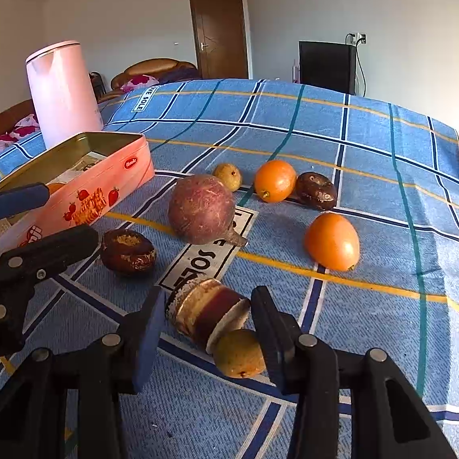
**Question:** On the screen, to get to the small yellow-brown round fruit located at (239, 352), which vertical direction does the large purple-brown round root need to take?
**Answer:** Down

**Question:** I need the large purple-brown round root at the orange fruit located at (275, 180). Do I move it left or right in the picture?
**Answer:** Right

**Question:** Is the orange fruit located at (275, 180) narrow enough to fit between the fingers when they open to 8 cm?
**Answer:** Yes

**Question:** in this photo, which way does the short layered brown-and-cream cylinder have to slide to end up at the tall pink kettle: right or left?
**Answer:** Left

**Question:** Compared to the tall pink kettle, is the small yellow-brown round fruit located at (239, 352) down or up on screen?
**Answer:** Down

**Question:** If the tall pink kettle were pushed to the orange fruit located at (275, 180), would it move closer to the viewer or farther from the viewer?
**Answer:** Closer

